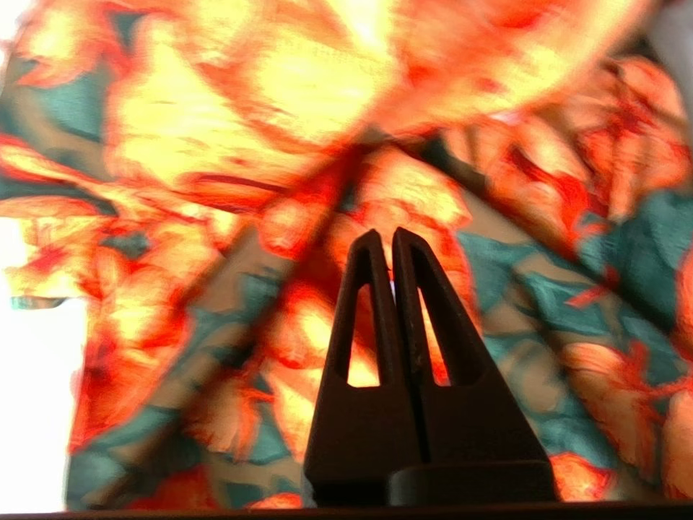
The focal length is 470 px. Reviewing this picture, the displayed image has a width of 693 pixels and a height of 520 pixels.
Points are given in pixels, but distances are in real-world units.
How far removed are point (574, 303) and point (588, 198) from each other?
0.059m

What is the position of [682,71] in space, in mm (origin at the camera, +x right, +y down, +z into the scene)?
(192, -107, 267)

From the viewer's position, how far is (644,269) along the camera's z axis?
253 mm

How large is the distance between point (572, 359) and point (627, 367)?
0.029m

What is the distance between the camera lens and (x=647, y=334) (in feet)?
0.807

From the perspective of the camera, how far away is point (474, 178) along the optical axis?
0.253 m

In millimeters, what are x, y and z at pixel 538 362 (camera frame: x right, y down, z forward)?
(97, 52, 235)

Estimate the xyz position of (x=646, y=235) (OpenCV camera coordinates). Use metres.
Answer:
(0.163, -0.013, 0.253)

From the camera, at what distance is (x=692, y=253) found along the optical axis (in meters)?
0.253

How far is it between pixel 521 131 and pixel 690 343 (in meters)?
0.145

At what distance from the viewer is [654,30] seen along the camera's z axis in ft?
0.888

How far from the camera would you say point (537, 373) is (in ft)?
0.767

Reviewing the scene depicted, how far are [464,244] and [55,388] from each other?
9.61 inches

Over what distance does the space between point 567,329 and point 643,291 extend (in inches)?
2.04

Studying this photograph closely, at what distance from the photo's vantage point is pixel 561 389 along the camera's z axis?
0.774 ft

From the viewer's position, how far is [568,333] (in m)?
0.241

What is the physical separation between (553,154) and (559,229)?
0.041 m

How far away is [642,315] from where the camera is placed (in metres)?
0.250
